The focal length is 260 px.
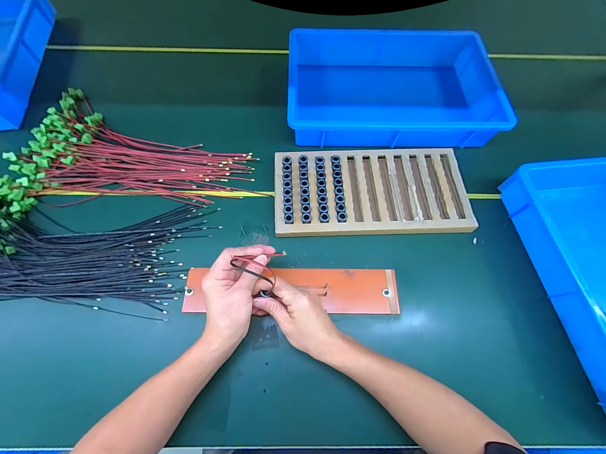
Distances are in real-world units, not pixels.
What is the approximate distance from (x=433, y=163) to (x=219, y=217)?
1.402 feet

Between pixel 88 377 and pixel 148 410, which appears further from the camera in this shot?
pixel 88 377

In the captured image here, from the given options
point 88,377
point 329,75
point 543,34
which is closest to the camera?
point 88,377

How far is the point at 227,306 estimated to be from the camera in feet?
1.092

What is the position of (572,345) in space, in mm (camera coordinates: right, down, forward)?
(408, 179, 389)

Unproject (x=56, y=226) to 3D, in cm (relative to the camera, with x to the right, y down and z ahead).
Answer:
(-44.5, -0.1, 46.3)

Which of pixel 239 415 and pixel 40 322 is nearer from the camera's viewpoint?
pixel 239 415

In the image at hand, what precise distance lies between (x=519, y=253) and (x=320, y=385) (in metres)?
0.412

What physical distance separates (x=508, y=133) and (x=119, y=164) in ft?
2.875

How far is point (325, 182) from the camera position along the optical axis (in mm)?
479

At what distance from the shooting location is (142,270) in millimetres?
431

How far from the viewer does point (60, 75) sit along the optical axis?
1.988ft

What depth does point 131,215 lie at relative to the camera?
18.65 inches

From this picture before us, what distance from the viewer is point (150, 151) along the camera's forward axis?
1.726ft

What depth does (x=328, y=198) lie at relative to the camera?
0.467m

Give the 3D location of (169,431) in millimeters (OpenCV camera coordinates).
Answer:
(-169, 258, 325)

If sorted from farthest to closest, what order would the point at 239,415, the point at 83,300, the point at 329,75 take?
the point at 329,75 → the point at 83,300 → the point at 239,415

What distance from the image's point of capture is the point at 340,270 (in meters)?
0.434

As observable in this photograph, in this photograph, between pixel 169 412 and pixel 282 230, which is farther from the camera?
pixel 282 230

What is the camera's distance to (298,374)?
1.258 ft

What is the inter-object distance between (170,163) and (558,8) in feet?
4.450

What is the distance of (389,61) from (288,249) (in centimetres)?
52.6

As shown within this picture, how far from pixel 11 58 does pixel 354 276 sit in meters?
0.824
